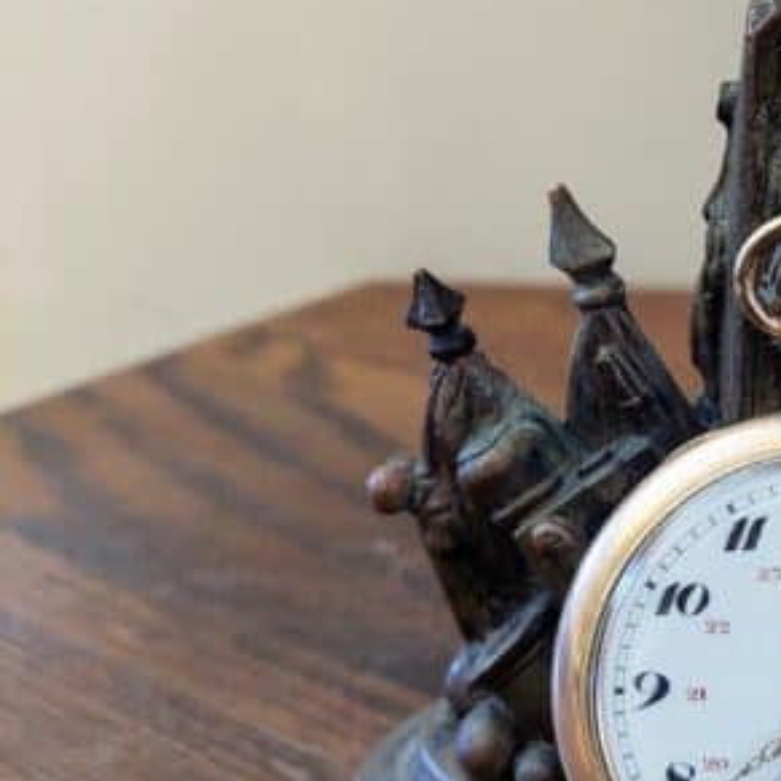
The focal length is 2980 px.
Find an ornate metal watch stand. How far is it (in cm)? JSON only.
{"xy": [626, 417], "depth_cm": 29.2}
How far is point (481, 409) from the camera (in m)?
0.296
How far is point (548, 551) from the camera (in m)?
0.286
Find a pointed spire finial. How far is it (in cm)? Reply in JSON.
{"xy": [581, 253], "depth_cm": 29.0}
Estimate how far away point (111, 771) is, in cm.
33.1
